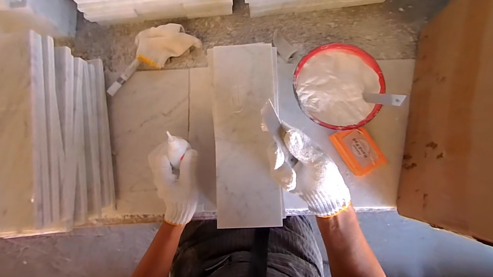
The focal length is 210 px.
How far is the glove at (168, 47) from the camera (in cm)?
45.4
